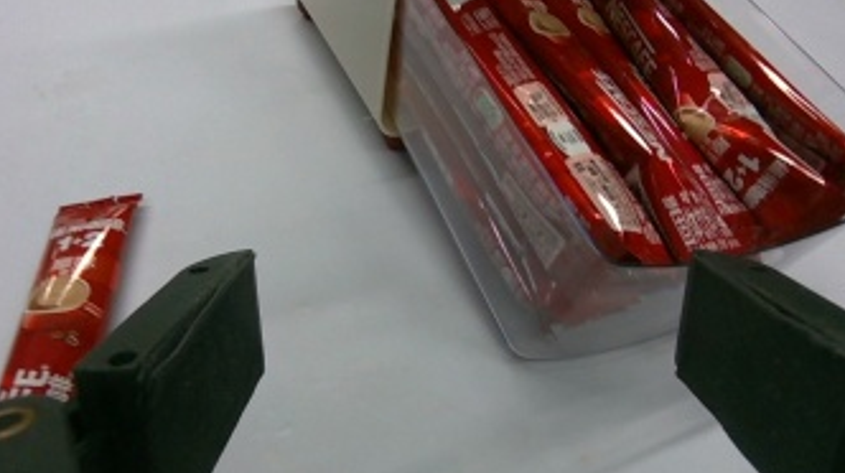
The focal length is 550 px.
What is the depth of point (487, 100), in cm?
14.7
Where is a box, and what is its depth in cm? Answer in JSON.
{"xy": [579, 306], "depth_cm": 14.1}
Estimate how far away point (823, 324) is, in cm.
7.1
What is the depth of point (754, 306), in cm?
7.9
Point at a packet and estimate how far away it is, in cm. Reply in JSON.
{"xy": [64, 314], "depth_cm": 14.5}
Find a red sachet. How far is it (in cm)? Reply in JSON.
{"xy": [797, 204], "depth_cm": 15.8}
